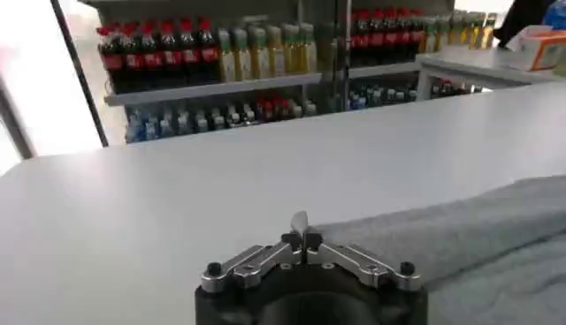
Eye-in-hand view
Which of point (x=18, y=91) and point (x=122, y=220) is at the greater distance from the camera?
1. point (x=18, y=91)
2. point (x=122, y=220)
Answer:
1
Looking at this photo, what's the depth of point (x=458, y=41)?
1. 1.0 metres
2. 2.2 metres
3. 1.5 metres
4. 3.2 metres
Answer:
3
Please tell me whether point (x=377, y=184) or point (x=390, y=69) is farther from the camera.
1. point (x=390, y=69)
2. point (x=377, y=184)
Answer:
1
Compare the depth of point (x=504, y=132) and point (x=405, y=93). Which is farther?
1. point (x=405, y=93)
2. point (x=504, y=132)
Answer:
1
